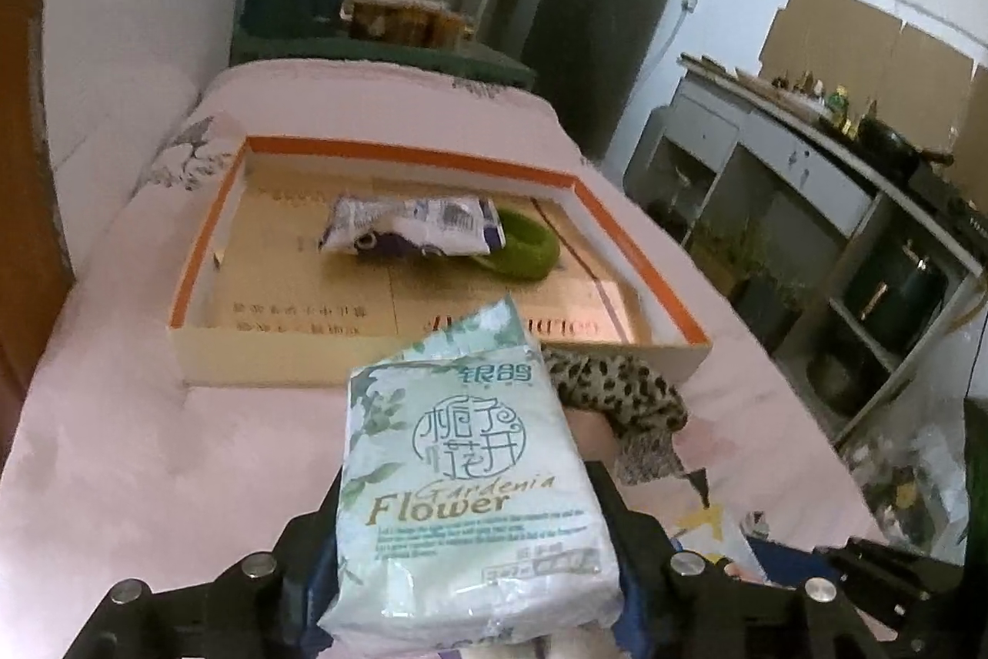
Now determine: the green-and-white flower tissue pack seen at (465, 421) or the white packet seen at (412, 225), which is farther from the camera?
white packet
Along whichever side is longest, how long is the white packet seen at (412, 225)? [centimeters] Just the number.
10.3
